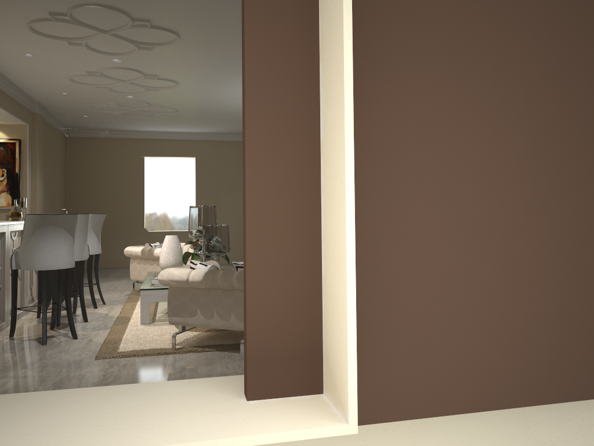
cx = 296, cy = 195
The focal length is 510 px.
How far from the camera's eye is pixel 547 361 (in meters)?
1.03

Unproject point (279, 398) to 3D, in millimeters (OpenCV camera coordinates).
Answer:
(-31, 356, 900)

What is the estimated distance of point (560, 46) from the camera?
41.8 inches

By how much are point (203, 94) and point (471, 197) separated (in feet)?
18.4

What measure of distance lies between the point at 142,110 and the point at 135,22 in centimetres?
342

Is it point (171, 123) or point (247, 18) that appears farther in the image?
point (171, 123)

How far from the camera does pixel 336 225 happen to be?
0.84 meters

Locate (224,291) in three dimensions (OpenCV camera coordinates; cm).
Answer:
(-48, 64, 342)

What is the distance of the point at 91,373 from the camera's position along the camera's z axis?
301cm

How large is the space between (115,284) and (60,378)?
3950mm

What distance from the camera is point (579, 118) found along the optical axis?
1.07m

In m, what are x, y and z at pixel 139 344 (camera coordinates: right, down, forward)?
(-1.11, 1.05, 3.62)

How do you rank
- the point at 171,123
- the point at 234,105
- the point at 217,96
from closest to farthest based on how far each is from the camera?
the point at 217,96, the point at 234,105, the point at 171,123

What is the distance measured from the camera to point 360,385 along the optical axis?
0.94 metres

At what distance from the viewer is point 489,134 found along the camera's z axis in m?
1.02

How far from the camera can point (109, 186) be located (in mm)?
8980

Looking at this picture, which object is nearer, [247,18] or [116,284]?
[247,18]

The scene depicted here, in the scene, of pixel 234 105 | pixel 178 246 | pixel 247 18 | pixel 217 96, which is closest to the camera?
pixel 247 18

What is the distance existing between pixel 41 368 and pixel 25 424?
8.77 feet

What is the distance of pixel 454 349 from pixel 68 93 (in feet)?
20.4

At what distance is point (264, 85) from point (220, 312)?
2724 mm

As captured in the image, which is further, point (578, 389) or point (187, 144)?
point (187, 144)

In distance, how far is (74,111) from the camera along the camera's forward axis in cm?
725
